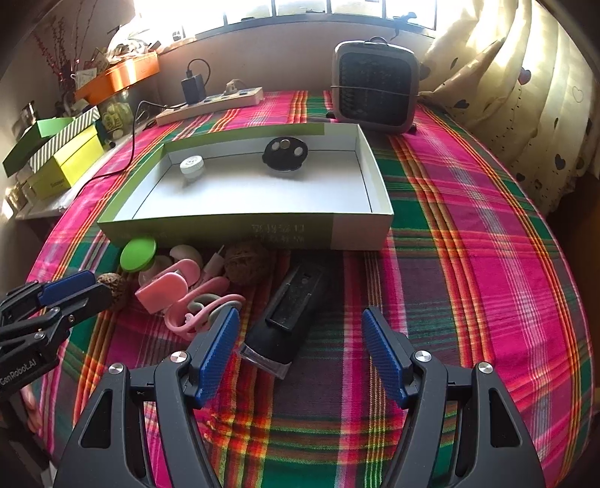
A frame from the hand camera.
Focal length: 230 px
So how far away from us is the spot at (300, 178) in this picture? (Unit: inches) Number only.
8.3
camera distance: the spot at (329, 118) less than the spot at (309, 54)? Reply YES or NO.
YES
I'm trying to figure out if the spot at (246, 142) or the spot at (147, 381) is closer to the camera. Which?
spot at (147, 381)
which is deeper the spot at (411, 135) or the spot at (287, 365)
spot at (411, 135)
how far away is the spot at (300, 178) from the spot at (329, 118)
(Unit: inches) Number only.
7.1
